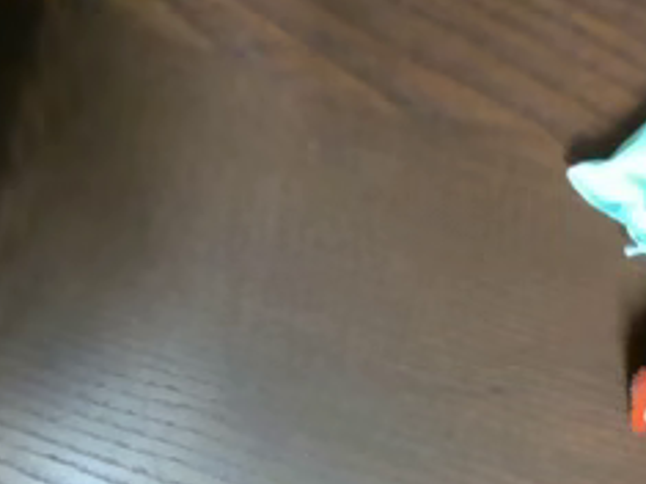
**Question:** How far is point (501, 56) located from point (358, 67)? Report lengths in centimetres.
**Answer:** I get 5.6 centimeters.

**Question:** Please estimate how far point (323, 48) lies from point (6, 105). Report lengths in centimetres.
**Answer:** Around 11.7 centimeters.

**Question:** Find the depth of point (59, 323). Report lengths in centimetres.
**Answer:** 34.3 centimeters from the camera.

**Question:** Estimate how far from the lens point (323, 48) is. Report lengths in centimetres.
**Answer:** Close to 34.8 centimeters.

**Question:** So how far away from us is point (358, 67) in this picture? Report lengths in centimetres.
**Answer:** Estimated at 34.9 centimeters.

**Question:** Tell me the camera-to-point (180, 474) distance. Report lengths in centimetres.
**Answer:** It's about 34.7 centimeters away.

